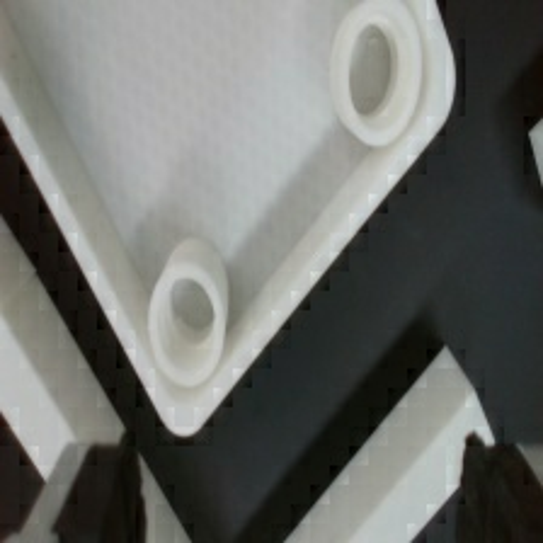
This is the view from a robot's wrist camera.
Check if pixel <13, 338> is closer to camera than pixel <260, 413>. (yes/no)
yes

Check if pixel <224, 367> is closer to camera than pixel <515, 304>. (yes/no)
yes

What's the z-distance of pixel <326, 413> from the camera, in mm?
around 210 millimeters

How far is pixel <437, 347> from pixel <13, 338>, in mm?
around 206 millimeters

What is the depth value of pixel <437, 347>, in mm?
around 207 millimeters

